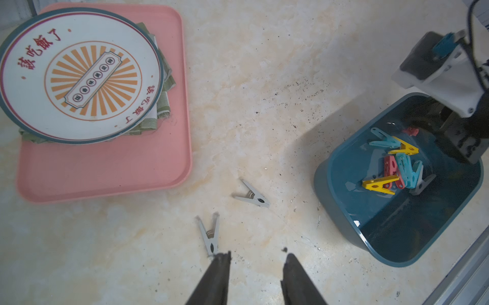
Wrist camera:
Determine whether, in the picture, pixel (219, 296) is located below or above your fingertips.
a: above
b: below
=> b: below
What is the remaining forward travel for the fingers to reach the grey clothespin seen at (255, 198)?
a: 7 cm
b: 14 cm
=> b: 14 cm
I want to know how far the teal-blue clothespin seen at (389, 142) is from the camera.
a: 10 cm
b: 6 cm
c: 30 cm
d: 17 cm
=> c: 30 cm
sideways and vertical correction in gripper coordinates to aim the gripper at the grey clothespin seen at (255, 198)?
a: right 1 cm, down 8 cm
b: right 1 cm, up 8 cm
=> a: right 1 cm, down 8 cm
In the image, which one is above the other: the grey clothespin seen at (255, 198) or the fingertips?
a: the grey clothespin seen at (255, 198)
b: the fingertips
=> a: the grey clothespin seen at (255, 198)
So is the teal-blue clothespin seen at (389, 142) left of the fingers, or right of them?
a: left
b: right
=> b: right
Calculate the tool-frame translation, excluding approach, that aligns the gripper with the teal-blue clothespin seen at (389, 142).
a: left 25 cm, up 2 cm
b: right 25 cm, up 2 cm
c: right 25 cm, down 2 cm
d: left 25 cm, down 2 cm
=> c: right 25 cm, down 2 cm
